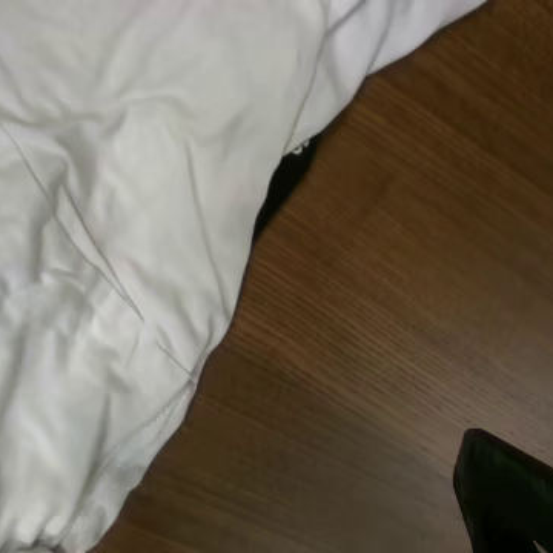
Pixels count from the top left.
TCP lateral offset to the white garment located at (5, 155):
Left 7 cm.
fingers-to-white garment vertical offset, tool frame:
Up 4 cm.
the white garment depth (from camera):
16 cm.
